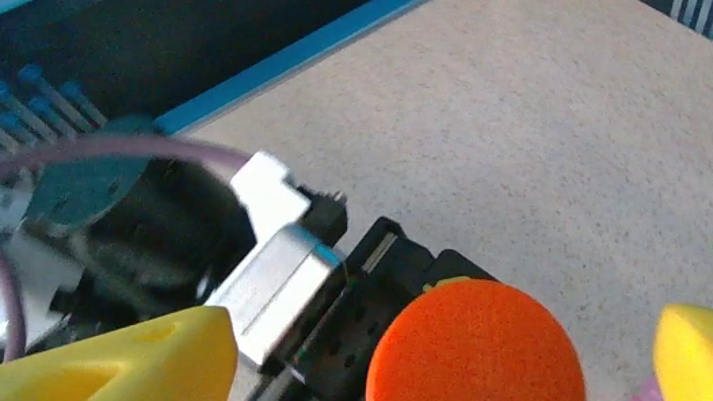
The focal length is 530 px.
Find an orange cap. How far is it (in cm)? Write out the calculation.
Position in the image: (475, 374)
Edges: (370, 367), (579, 367)
Size in pixels = 579 - 370 = 209 px
Real size ≈ 5.0 cm
Depth = focal length × real size / size in pixels = 530 × 5.0 / 209 = 12.7 cm
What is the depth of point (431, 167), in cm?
57.6
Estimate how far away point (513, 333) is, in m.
0.127
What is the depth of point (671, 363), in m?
0.087
